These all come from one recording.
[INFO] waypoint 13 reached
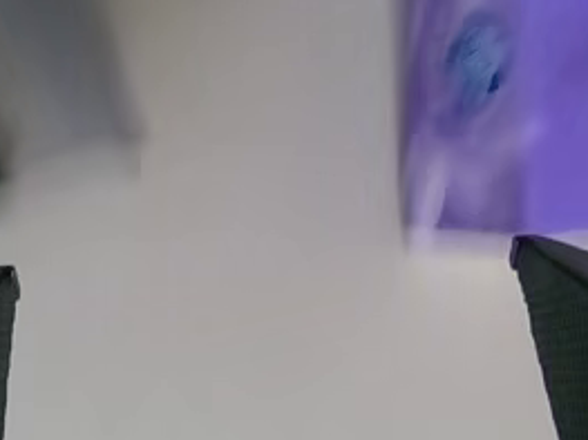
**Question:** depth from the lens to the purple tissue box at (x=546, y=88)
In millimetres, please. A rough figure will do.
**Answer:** Around 294 mm

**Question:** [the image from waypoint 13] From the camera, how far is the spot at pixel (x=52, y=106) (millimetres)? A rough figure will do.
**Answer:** Around 261 mm

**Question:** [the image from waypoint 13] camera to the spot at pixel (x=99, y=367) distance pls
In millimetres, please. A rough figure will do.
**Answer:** Around 274 mm

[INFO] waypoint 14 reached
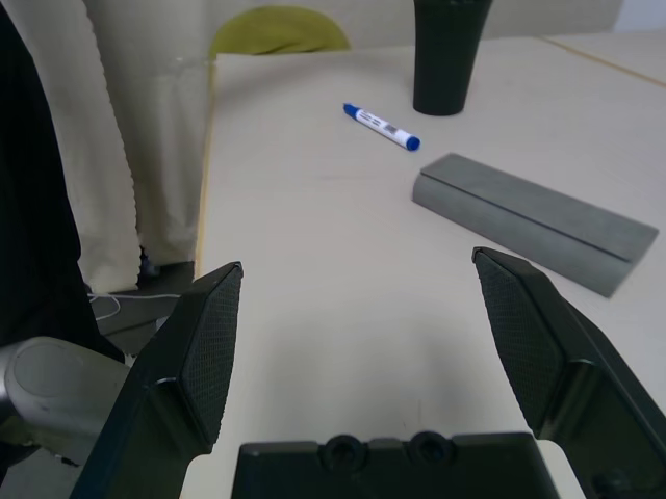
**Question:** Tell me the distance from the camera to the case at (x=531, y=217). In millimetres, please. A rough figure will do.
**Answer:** Around 278 mm

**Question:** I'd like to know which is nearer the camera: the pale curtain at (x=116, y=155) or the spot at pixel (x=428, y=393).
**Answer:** The spot at pixel (x=428, y=393)

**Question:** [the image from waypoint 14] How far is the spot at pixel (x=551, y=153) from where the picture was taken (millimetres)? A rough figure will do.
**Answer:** Around 409 mm

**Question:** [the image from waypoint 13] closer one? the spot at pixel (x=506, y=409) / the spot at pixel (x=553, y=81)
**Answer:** The spot at pixel (x=553, y=81)

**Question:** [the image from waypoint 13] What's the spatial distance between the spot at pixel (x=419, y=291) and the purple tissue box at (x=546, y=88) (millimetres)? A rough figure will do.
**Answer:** Around 95 mm

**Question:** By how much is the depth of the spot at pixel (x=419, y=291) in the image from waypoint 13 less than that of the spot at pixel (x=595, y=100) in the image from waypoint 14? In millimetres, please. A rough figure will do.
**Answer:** 172 mm

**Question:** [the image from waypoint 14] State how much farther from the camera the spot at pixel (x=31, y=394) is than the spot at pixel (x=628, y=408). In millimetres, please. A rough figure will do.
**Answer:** Around 286 mm

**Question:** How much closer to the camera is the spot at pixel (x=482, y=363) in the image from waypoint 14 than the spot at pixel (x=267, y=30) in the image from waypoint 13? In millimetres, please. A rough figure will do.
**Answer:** 86 mm

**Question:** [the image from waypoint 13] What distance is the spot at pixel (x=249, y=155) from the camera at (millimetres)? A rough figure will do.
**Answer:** Around 303 mm

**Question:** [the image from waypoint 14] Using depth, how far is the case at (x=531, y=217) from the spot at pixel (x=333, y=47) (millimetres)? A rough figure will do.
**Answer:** Around 917 mm

